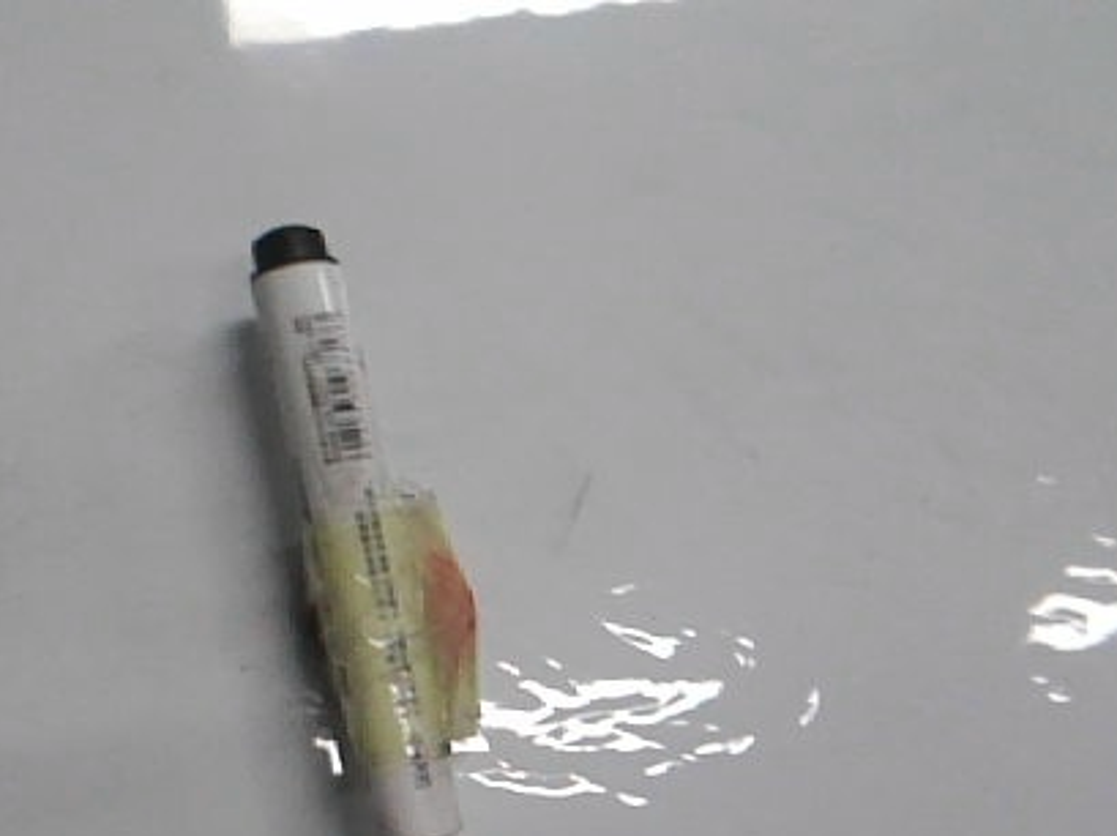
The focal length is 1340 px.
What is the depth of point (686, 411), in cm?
25.9
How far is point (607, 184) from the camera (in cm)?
25.7
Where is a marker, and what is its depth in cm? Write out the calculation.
Position in the image: (389, 586)
Edges: (320, 617), (466, 582)
Apparent size = √((466 − 320)² + (617 − 582)²) = 150 px
Actual size ≈ 2.7 cm
Distance from the camera = focal length × actual size ÷ apparent size = 1340 × 2.7 ÷ 150 = 24.1 cm
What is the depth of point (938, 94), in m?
0.268
